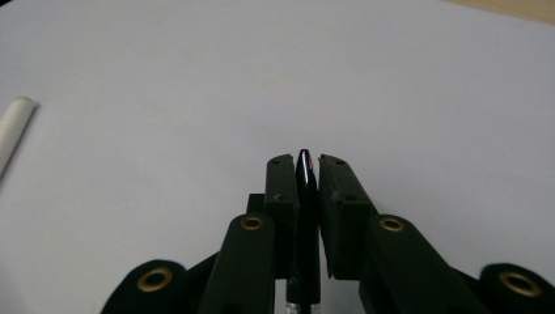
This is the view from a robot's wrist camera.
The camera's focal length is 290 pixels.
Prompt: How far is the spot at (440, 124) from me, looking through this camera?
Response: 16.2 cm

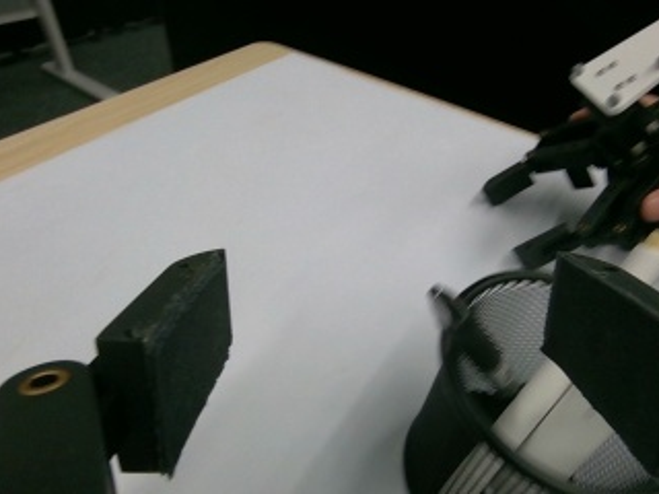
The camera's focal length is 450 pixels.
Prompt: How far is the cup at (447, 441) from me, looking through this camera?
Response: 16.0 cm

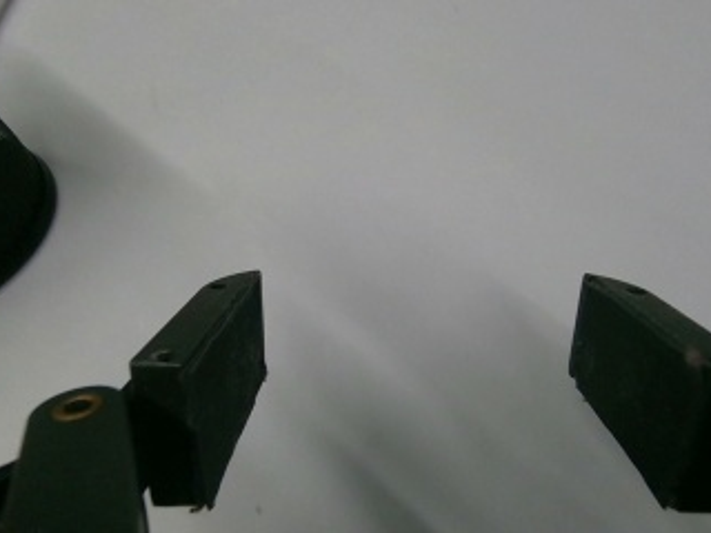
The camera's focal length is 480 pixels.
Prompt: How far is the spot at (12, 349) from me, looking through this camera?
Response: 14.7 cm

